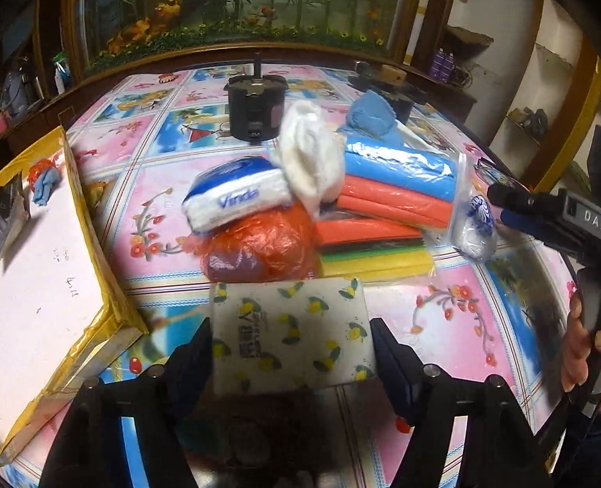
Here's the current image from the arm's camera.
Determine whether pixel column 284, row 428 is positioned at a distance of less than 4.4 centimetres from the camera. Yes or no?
no
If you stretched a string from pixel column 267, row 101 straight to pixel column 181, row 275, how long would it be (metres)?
0.172 metres
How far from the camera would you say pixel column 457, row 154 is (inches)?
12.1 inches
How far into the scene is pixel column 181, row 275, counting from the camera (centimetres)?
13.7 centimetres
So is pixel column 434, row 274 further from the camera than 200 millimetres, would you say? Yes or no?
no
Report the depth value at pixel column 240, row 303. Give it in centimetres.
10.1 centimetres
